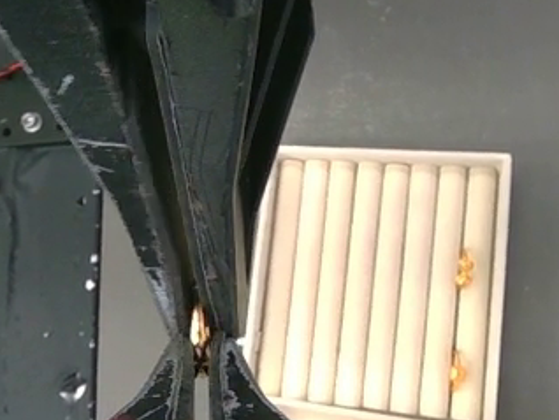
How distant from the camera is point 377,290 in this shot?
385 millimetres

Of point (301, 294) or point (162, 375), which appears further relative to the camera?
point (301, 294)

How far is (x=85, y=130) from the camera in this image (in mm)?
120

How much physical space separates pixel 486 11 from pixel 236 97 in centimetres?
35.0

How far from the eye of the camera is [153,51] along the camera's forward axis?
0.11 metres

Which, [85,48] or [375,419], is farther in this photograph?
[375,419]

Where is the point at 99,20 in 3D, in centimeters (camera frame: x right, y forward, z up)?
(-2.8, 10.7, 2.9)

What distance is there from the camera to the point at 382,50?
433 millimetres

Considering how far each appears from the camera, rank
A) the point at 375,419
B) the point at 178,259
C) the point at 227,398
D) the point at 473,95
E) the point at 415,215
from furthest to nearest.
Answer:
the point at 473,95 → the point at 415,215 → the point at 375,419 → the point at 178,259 → the point at 227,398

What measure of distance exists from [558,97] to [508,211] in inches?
2.81

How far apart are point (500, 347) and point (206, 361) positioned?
26.6 cm

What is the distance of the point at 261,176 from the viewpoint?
159 millimetres

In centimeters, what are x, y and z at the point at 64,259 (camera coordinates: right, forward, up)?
(-14.0, 43.8, -3.2)

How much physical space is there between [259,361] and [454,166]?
0.15 metres

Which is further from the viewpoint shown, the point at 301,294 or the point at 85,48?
the point at 301,294

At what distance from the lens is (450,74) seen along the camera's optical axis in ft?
1.38

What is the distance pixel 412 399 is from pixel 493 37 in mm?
216

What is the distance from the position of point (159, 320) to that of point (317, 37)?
0.20 metres

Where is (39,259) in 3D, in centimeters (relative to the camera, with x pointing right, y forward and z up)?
(-15.8, 44.0, -3.2)

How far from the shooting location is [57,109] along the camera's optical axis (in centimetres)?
11.7

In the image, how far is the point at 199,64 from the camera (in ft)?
0.37

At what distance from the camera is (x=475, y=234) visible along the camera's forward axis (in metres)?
0.38

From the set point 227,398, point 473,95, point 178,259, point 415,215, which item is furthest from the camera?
point 473,95
